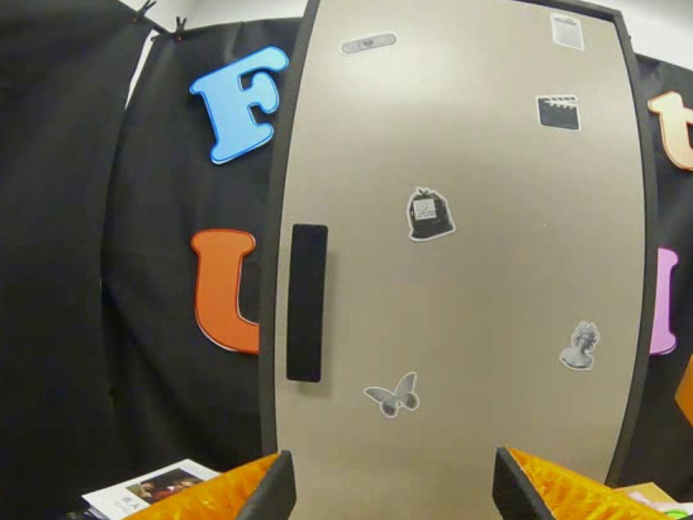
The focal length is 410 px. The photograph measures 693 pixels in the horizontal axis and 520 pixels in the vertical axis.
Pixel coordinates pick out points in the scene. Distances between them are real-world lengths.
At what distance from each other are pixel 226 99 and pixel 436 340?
0.892 metres

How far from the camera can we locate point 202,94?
948 mm

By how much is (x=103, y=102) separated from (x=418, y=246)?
964 mm

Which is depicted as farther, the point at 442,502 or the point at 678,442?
the point at 678,442

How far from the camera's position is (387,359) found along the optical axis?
352 mm

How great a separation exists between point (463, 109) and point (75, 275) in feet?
2.972

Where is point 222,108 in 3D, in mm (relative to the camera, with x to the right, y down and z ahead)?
(-325, -432, 929)

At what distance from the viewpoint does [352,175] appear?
14.39 inches

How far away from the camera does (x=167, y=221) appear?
894mm

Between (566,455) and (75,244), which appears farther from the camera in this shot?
(75,244)

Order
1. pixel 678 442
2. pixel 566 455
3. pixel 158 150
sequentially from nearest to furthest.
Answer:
pixel 566 455
pixel 678 442
pixel 158 150

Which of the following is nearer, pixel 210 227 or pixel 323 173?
pixel 323 173

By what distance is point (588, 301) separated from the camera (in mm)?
326

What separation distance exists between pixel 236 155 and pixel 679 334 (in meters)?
1.122

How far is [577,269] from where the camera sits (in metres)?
0.330

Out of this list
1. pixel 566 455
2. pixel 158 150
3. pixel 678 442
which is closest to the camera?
pixel 566 455

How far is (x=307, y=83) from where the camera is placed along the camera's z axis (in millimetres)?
378

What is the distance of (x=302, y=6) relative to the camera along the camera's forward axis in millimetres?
947

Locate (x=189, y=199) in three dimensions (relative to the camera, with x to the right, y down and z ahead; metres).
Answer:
(-0.375, -0.162, 0.901)

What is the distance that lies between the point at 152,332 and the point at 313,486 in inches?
26.00

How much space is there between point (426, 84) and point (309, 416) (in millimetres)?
384

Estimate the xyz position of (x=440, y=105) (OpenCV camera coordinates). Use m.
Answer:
(0.086, -0.170, 0.358)

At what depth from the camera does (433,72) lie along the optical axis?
0.362 m
